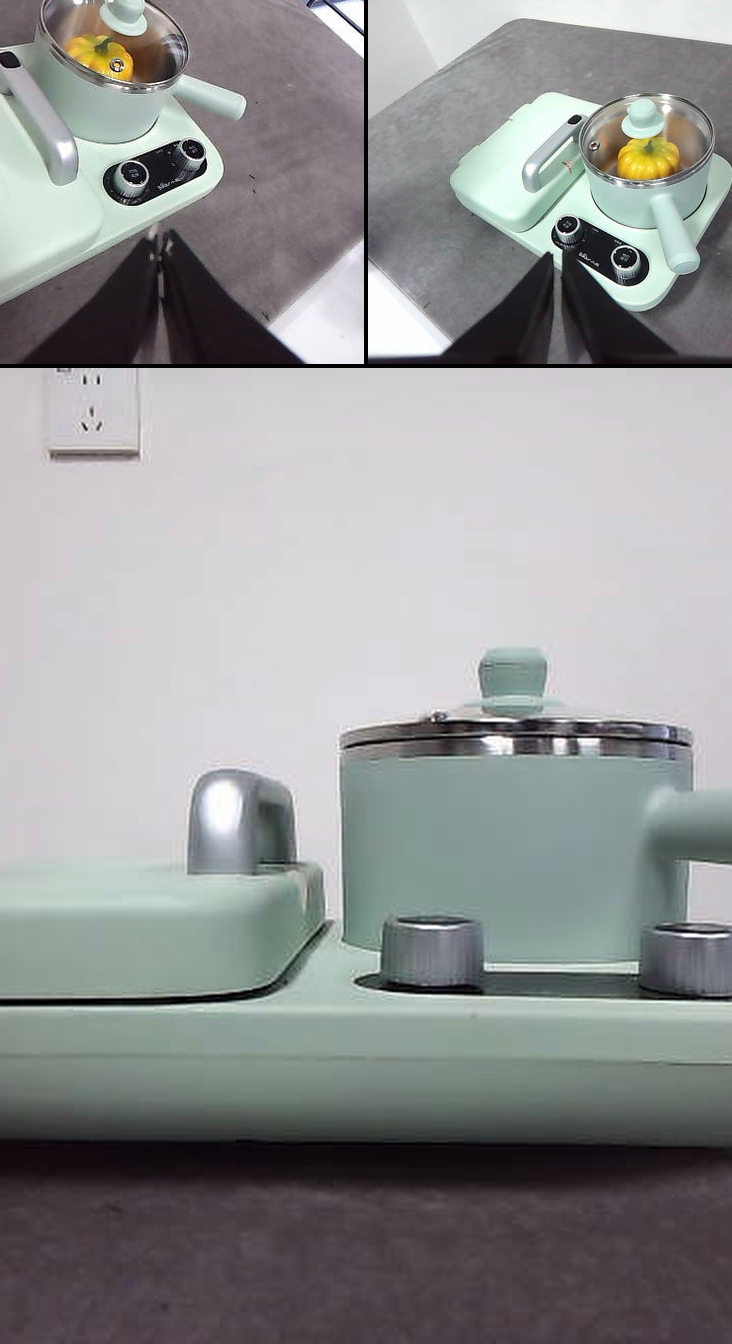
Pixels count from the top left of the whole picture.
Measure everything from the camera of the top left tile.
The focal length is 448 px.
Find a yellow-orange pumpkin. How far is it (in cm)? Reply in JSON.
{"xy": [101, 57], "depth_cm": 42.4}
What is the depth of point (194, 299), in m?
0.085
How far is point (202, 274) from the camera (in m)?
0.095
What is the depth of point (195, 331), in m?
0.075
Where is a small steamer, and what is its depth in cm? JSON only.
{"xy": [105, 103], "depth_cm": 42.5}
